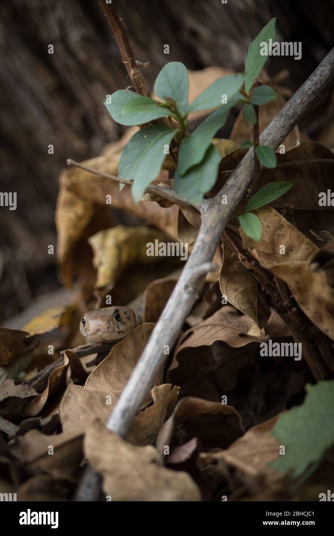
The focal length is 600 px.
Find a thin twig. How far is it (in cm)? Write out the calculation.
Position in the image: (149, 189)
Edge pixels: (66, 161), (196, 206)
Apparent span = sqrt((196 - 66)^2 + (206 - 161)^2) = 138 px
Physical span ≈ 5.3 cm
Distance = focal length * physical span / apparent span = 600 * 5.3 / 138 = 23.0 cm
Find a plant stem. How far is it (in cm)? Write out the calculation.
Position in the image: (255, 158)
Edge pixels: (252, 194), (258, 105)
Apparent span = sqrt((258 - 252)^2 + (194 - 105)^2) = 89 px
Physical span ≈ 3.2 cm
Distance = focal length * physical span / apparent span = 600 * 3.2 / 89 = 21.6 cm
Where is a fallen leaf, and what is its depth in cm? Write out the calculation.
Position in the image: (105, 405)
Edge pixels: (61, 406), (168, 412)
Apparent span = sqrt((168 - 61)^2 + (412 - 406)^2) = 107 px
Physical span ≈ 3.8 cm
Distance = focal length * physical span / apparent span = 600 * 3.8 / 107 = 21.3 cm
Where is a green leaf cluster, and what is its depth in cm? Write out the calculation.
Position in the image: (178, 137)
Edge pixels: (120, 174), (274, 34)
Apparent span = sqrt((274 - 120)^2 + (174 - 34)^2) = 208 px
Physical span ≈ 7.2 cm
Distance = focal length * physical span / apparent span = 600 * 7.2 / 208 = 20.8 cm
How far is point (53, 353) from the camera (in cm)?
29.1
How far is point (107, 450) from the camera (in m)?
0.180
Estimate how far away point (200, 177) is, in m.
0.200
